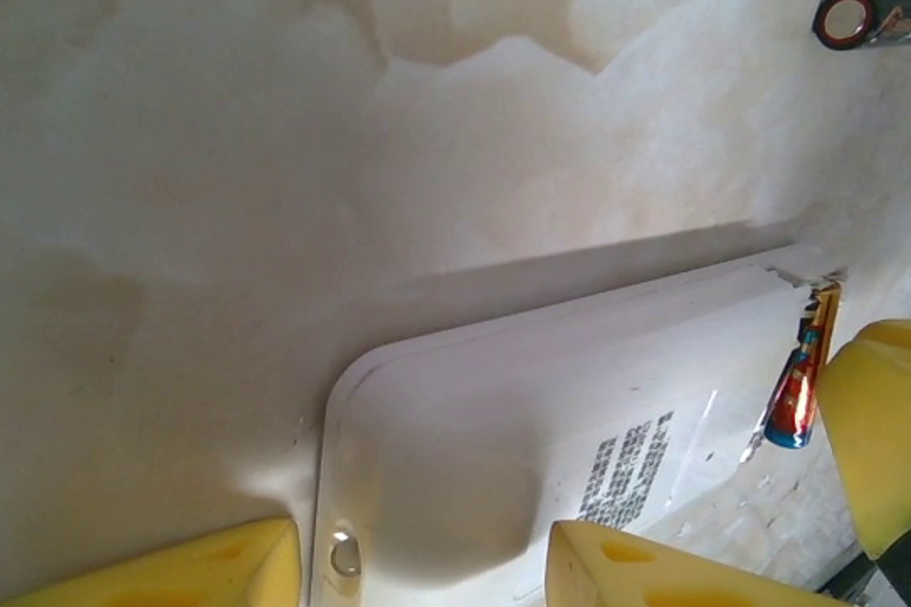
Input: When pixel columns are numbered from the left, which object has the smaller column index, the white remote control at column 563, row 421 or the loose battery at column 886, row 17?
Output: the white remote control
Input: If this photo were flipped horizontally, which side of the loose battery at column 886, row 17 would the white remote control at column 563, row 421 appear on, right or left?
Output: right
